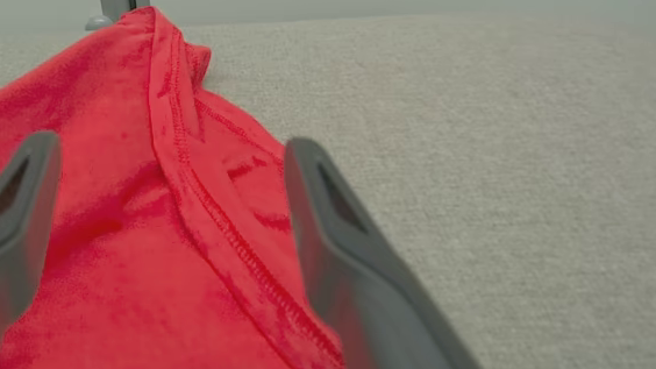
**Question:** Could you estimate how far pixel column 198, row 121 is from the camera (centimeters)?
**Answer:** 28.3 centimeters

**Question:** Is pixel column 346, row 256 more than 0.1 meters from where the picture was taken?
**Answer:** no

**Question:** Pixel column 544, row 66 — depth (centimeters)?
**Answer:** 38.3 centimeters

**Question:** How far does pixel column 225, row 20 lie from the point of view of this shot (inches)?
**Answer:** 27.2 inches

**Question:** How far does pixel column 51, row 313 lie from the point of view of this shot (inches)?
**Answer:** 7.8 inches

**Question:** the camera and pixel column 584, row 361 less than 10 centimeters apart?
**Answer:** no

